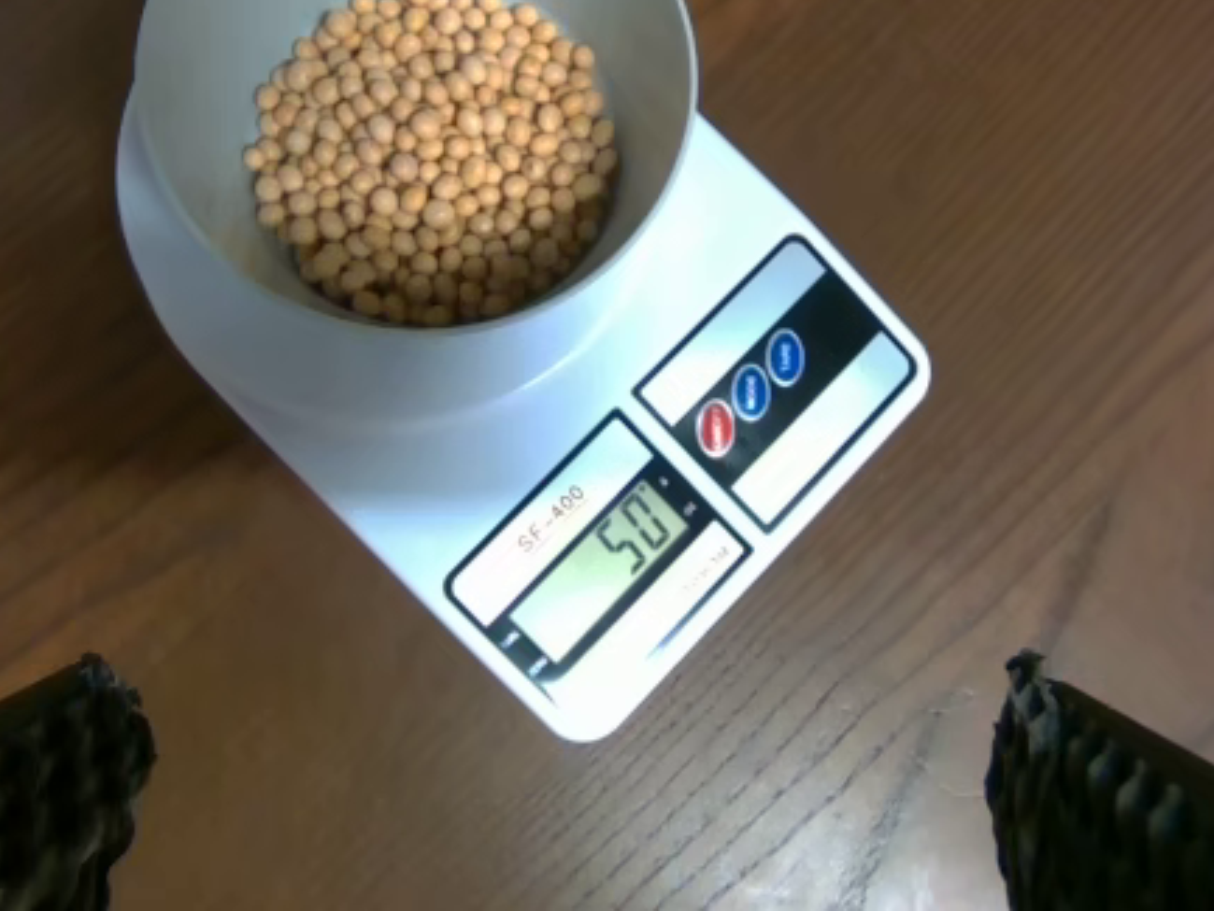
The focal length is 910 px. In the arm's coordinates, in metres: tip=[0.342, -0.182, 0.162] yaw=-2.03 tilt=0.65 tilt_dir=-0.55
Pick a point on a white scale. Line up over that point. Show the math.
White scale: pixel (578, 505)
Going straight down, the gripper lands at: (532, 638)
Gap right in the image ≈ 0.013 m
Gap up in the image ≈ 0.035 m
Image right, in the arm's axes = (cos(yaw), sin(yaw)) = (cos(-2.03), sin(-2.03)) = (-0.443, -0.896)
Image up, in the arm's axes = (-sin(yaw), cos(yaw)) = (0.896, -0.443)
Move = gap right * image right + gap up * image up = 0.013 * (-0.443, -0.896) + 0.035 * (0.896, -0.443) = (0.026, -0.027) m
Target = tip + move = (0.342, -0.182) + (0.026, -0.027) = (0.368, -0.209) m
Length of the move = sqrt(0.026^2 + (-0.027)^2) = 0.037 m
Lined up already (within 0.02 m)? 0.037 >= 0.02, so no
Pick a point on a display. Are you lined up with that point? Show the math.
Display: pixel (635, 533)
Going straight down, the gripper lands at: (532, 638)
Gap right in the image ≈ 0.027 m
Gap up in the image ≈ 0.028 m
Image right, in the arm's axes = (cos(yaw), sin(yaw)) = (cos(-2.03), sin(-2.03)) = (-0.443, -0.896)
Image up, in the arm's axes = (-sin(yaw), cos(yaw)) = (0.896, -0.443)
Move = gap right * image right + gap up * image up = 0.027 * (-0.443, -0.896) + 0.028 * (0.896, -0.443) = (0.013, -0.037) m
Target = tip + move = (0.342, -0.182) + (0.013, -0.037) = (0.355, -0.219) m
Length of the move = sqrt(0.013^2 + (-0.037)^2) = 0.039 m
Lined up (within 0.02 m)? 0.039 >= 0.02, so no
